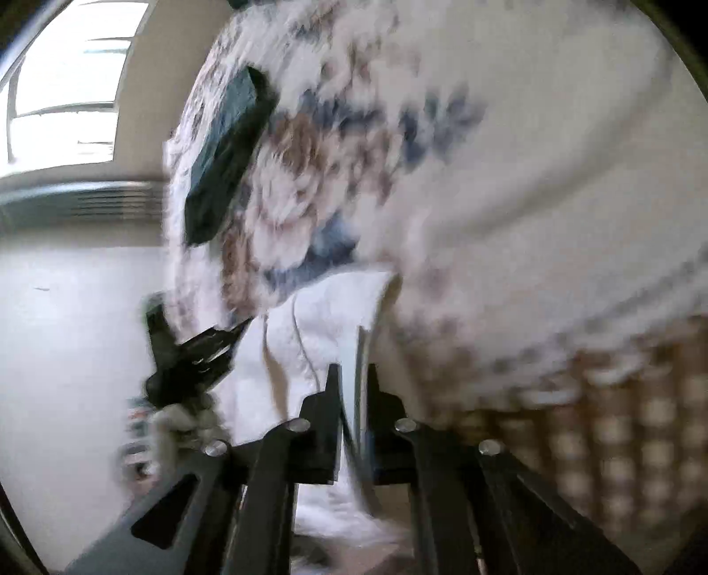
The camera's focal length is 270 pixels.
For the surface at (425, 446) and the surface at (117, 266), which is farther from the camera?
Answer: surface at (117, 266)
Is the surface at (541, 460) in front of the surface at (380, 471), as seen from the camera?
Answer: Nope.
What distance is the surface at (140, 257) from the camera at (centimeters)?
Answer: 162.5
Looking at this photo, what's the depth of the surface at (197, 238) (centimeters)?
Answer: 52.5
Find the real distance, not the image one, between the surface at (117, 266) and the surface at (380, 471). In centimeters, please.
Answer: 220.3
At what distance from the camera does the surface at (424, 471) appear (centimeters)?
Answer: 5.9
